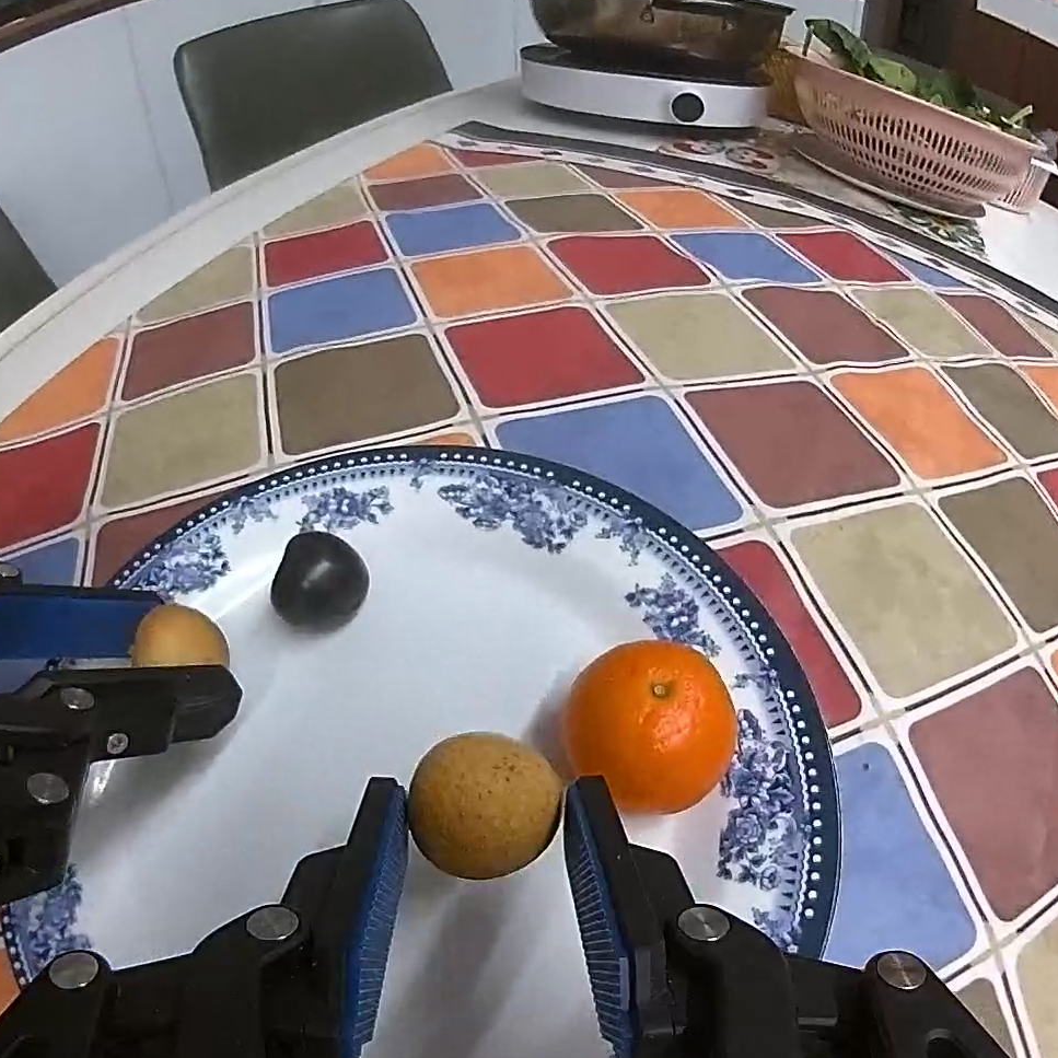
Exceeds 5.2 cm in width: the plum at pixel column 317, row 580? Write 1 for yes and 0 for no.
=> 0
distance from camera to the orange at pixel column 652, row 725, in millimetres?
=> 135 mm
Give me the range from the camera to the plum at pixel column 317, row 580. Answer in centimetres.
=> 17.5 cm
